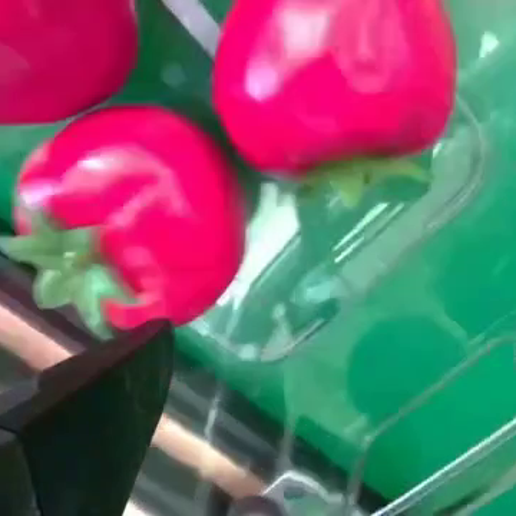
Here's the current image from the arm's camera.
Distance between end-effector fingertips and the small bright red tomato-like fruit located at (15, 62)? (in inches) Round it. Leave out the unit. 4
